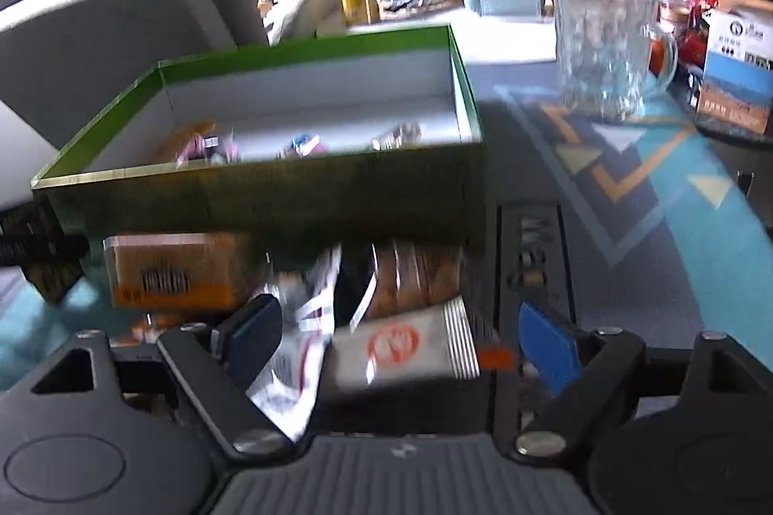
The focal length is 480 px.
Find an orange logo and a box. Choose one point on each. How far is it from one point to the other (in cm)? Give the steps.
Orange logo: pixel (390, 346), depth ≈ 16.3 cm
Box: pixel (744, 40), depth ≈ 61.0 cm
Offset in the image plane ≈ 64.0 cm
Depth offset = 61.0 - 16.3 = 44.7 cm
Distance = √(offset in the image plane² + depth offset²) = √(64.0² + 44.7²) = 78.1 cm
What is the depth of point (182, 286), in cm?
20.4
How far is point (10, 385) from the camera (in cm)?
18.6
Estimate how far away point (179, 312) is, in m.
0.204
